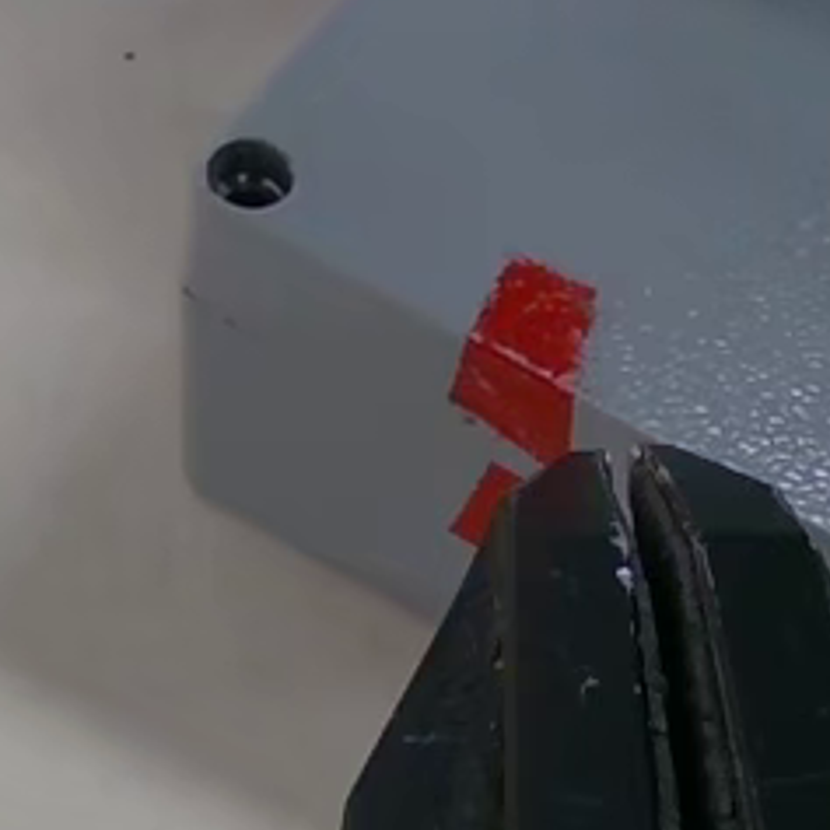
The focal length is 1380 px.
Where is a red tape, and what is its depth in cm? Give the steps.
Location: (520, 341)
Edge pixels: (504, 434), (562, 273)
Size in pixels = sqrt((562 - 504)^2 + (434 - 273)^2) = 171 px
Physical size ≈ 1.5 cm
Distance from the camera = focal length * physical size / size in pixels = 1380 * 1.5 / 171 = 12.1 cm
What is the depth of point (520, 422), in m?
0.119
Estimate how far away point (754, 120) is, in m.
0.132
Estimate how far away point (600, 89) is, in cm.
12.9
